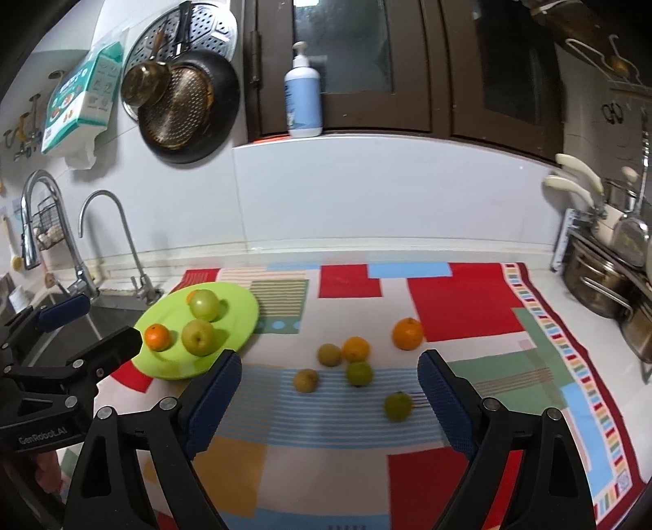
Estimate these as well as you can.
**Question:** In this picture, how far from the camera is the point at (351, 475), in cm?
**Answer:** 17.1 cm.

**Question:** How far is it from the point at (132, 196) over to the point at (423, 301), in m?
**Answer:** 0.639 m.

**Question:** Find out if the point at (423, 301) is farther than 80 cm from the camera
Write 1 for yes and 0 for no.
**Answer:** 0

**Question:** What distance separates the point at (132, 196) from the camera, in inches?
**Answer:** 16.4 in.

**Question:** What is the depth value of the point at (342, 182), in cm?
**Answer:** 41.0 cm.

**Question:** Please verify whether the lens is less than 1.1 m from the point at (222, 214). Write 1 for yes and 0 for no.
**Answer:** 1

